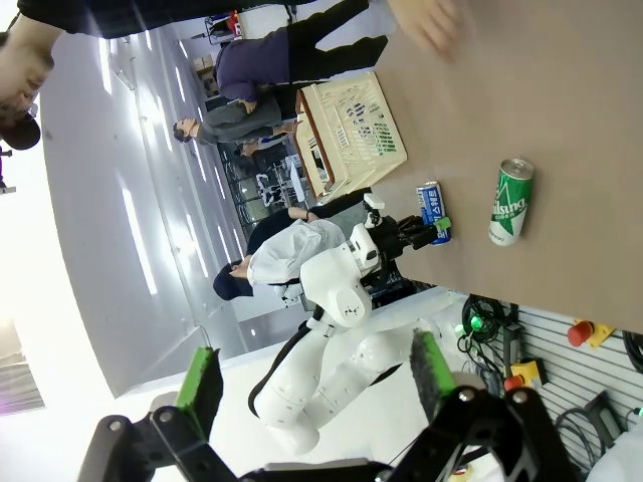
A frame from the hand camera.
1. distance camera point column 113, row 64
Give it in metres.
3.236 metres
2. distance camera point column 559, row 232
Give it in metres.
0.437 metres
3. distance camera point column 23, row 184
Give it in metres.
1.745 metres
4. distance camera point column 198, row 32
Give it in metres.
5.474 metres
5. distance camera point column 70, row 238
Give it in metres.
1.985 metres
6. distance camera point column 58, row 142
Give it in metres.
2.002 metres
